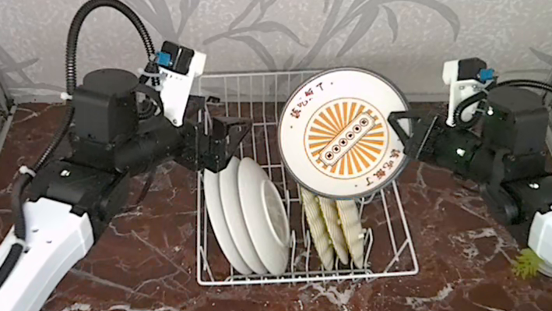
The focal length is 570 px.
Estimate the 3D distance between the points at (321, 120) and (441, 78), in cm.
18.6
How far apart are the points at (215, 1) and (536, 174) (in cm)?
67.1
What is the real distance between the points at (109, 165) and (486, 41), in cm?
88.9
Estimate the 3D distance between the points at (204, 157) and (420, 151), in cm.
27.6
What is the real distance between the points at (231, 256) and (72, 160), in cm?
33.5
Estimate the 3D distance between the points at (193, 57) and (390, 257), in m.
0.490
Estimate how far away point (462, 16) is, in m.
1.131
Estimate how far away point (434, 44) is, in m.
1.178
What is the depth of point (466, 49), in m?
1.194
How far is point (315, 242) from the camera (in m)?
0.866
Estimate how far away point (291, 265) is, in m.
0.951
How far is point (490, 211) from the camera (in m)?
0.647
